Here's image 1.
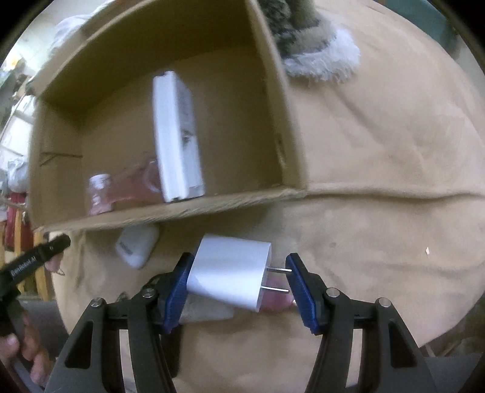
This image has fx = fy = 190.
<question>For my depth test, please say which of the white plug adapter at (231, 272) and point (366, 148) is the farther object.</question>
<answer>point (366, 148)</answer>
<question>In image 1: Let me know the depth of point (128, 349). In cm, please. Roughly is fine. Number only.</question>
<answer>14</answer>
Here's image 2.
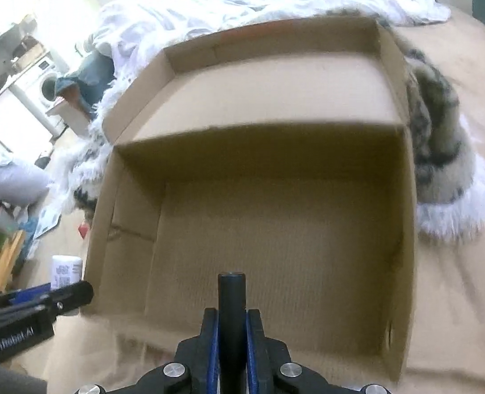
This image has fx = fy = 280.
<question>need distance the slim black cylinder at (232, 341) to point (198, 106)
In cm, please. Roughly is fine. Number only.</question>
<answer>23</answer>
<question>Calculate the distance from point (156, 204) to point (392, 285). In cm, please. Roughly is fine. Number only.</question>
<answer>28</answer>
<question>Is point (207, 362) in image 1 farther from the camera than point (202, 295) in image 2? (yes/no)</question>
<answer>No</answer>
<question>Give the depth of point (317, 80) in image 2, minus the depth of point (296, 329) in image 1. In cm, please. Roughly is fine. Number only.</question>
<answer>11</answer>
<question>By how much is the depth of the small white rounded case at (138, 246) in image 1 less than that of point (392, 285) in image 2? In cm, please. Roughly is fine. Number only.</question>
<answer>4</answer>
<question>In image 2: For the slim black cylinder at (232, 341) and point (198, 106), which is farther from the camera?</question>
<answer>point (198, 106)</answer>
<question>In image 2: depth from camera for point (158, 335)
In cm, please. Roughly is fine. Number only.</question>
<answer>21</answer>
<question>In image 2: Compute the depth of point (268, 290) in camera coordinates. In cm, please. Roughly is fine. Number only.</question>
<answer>26</answer>
